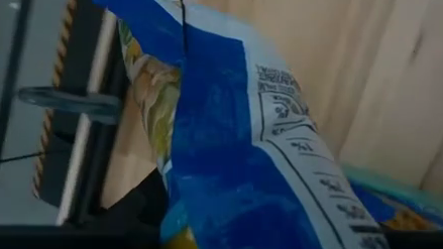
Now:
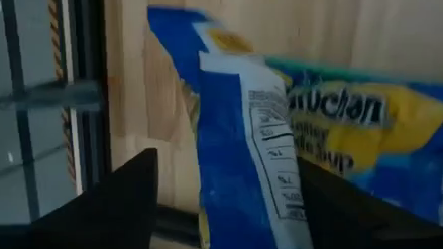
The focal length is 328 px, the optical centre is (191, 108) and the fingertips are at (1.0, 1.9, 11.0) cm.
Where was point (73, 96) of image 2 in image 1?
[98, 105]
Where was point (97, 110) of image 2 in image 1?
[110, 123]
